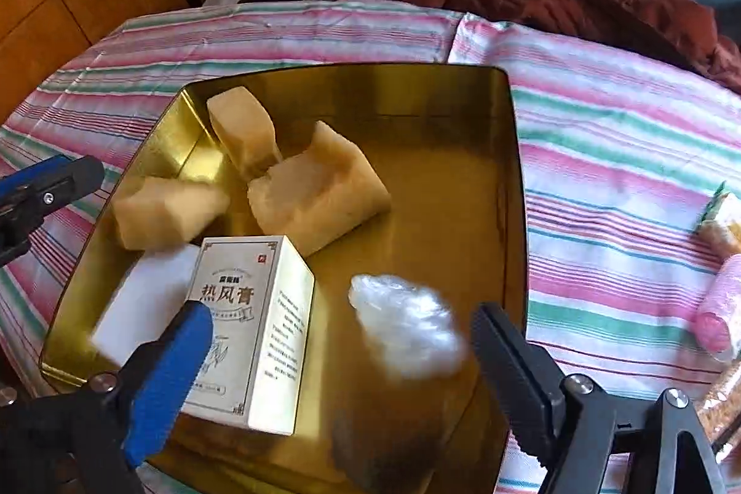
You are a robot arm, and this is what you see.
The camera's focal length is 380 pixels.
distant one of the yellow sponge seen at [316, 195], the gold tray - The gold tray.
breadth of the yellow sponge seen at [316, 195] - 72 millimetres.
